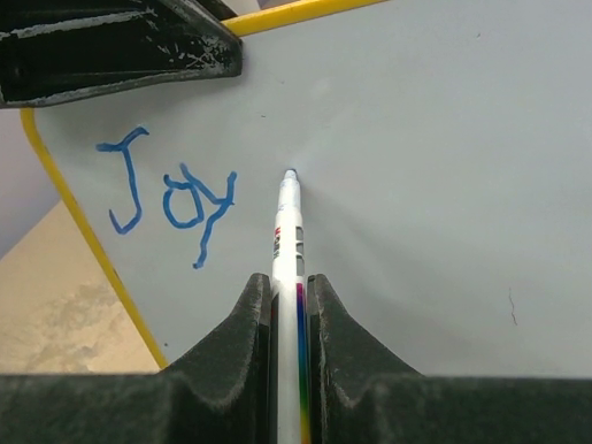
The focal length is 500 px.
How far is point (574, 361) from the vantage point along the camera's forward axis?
0.735 feet

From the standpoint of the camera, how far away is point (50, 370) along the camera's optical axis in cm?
46.8

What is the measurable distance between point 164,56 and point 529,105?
127 millimetres

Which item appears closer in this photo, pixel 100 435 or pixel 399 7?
pixel 100 435

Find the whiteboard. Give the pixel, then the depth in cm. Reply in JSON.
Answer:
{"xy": [547, 145], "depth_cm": 17.7}

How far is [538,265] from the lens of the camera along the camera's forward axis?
20.3 cm

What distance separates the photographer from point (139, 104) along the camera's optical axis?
0.653ft

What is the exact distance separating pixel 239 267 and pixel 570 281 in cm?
14.1

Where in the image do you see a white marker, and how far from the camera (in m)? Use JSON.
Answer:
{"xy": [290, 220], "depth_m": 0.167}

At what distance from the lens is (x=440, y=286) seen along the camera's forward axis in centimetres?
21.6

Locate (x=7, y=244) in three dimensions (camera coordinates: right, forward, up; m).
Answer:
(-0.372, 0.640, -0.029)

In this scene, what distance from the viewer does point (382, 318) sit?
0.756 feet

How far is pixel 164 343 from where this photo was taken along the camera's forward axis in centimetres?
26.2

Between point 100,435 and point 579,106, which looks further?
point 579,106

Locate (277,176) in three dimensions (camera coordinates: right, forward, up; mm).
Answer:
(-7, 203, 18)

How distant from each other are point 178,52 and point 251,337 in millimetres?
116

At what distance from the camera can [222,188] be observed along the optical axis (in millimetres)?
211

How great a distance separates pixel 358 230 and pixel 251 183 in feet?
0.159
